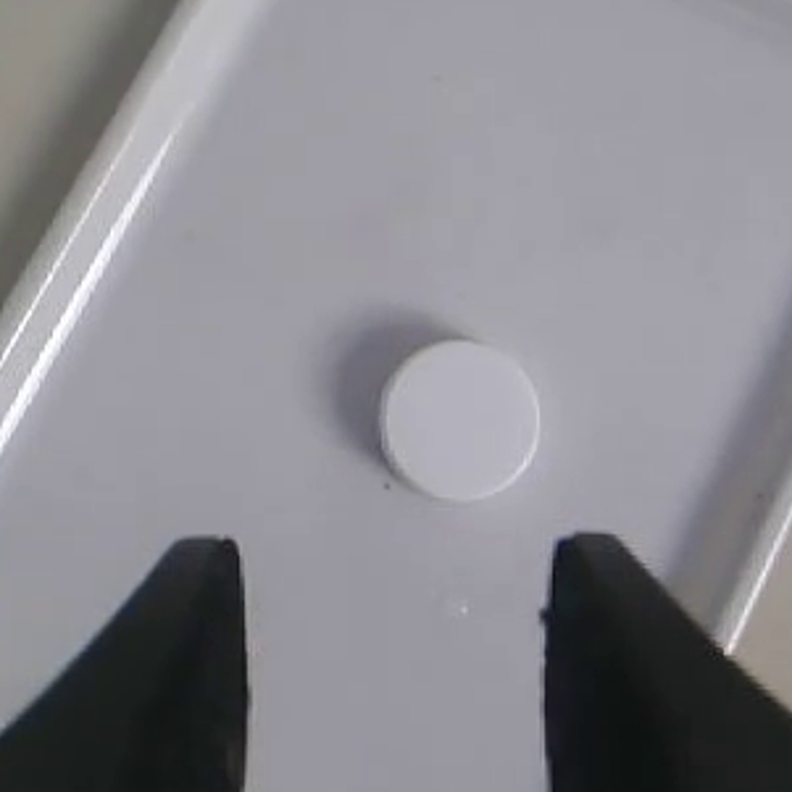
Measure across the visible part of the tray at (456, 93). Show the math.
Physical size ~ 19.7 cm
Edge pixels: (78, 184), (766, 566)
Size in pixels = sqrt((766 - 78)**2 + (566 - 184)**2) = 787 px
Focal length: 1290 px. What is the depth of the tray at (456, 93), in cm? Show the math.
Distance = focal length * physical size / size in pixels = 1290 * 19.7 / 787 = 32.3 cm
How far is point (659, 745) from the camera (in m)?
0.08
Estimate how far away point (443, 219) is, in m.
0.34
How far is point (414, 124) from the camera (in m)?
0.34
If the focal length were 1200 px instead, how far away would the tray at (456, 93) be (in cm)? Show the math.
Distance = focal length * physical size / size in pixels = 1200 * 19.7 / 787 = 30.0 cm
